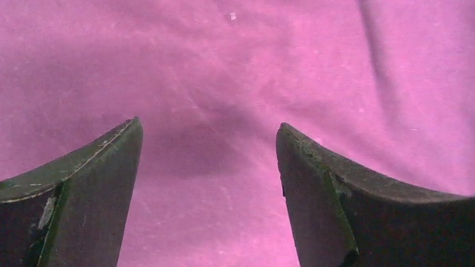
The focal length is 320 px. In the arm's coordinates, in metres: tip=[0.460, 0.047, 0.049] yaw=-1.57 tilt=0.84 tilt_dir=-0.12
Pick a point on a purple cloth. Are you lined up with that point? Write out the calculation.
Purple cloth: at (219, 27)
Where the gripper would land if it went straight down: (199, 119)
Gap right in the picture ≈ 0.011 m
Gap up in the picture ≈ 0.053 m
Picture right, in the arm's axes = (cos(yaw), sin(yaw)) = (cos(-1.57), sin(-1.57)) = (0.001, -1.000)
Picture up, in the arm's axes = (-sin(yaw), cos(yaw)) = (1.000, 0.001)
Move = gap right · picture right + gap up · picture up = 0.011 · (0.001, -1.000) + 0.053 · (1.000, 0.001) = (0.053, -0.011) m
Goal = tip + move = (0.460, 0.047) + (0.053, -0.011) = (0.513, 0.036) m
Distance to move = √(0.053² + (-0.011)²) = 0.054 m
Lined up (within 0.02 m)? 0.054 ≥ 0.02, so no
